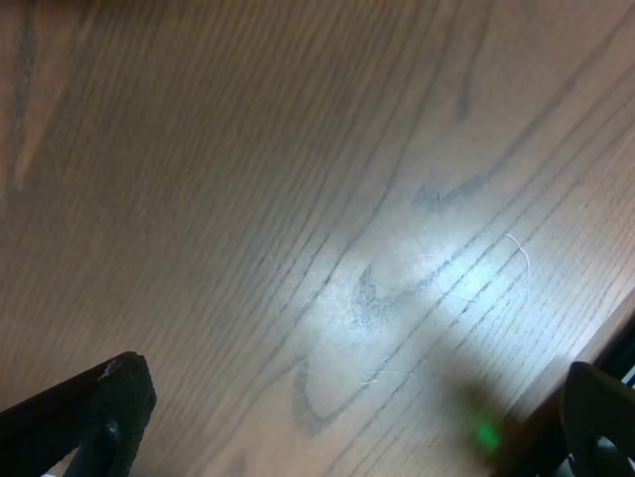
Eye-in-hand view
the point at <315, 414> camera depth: 11.2 in
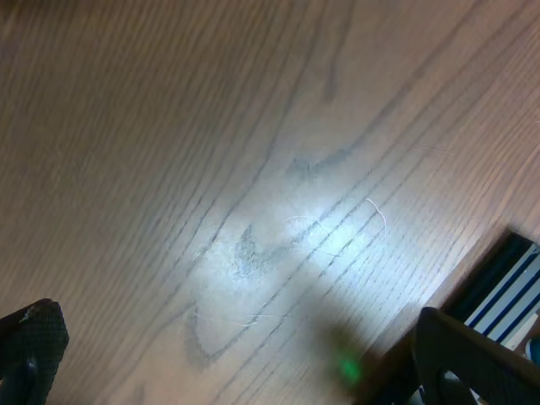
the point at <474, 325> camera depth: 13.0 in
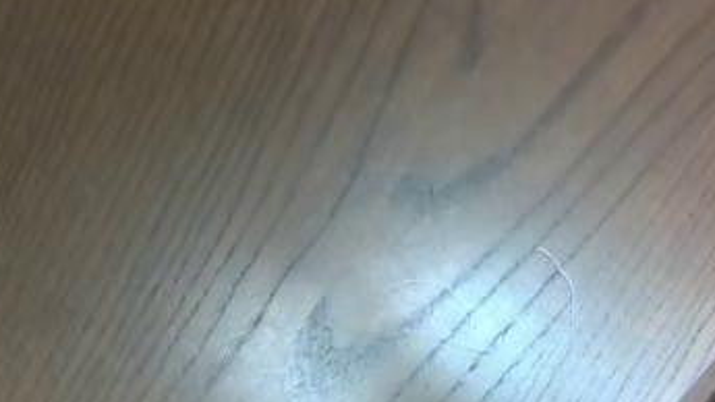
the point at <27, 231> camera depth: 8.5 in
